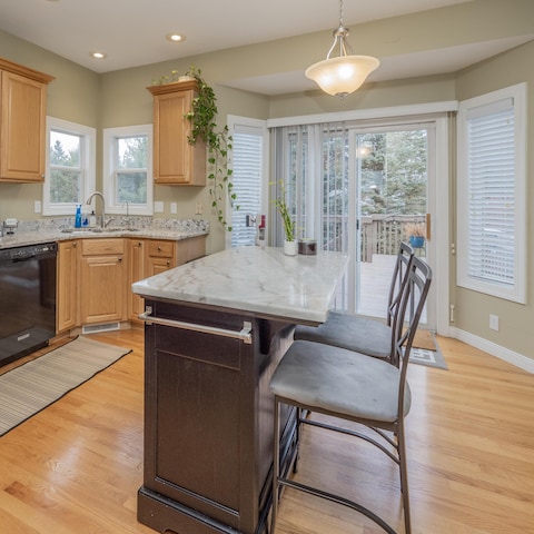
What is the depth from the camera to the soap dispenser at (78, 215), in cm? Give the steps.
Opposite edges: (78, 204), (78, 228)
Actual span parallel to the image plane: about 27.6 cm
Span in pixels = 228 - 204 = 24 px
Focal length: about 380 px
Depth = focal length * actual span / span in pixels = 380 * 27.6 / 24 = 437.0 cm
